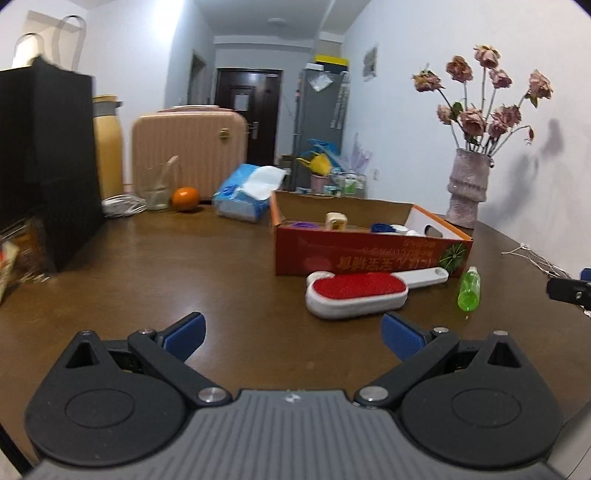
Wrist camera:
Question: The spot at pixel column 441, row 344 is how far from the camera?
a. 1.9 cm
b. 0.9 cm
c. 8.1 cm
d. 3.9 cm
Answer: c

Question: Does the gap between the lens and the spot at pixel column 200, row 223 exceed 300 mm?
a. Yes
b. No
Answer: a

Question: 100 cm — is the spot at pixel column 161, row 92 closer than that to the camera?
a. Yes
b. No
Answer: b

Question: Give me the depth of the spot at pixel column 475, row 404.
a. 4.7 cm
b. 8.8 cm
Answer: a

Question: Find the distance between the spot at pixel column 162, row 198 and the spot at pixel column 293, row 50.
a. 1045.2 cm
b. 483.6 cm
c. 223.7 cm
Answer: b

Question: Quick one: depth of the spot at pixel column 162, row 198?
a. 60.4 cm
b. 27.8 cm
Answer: a

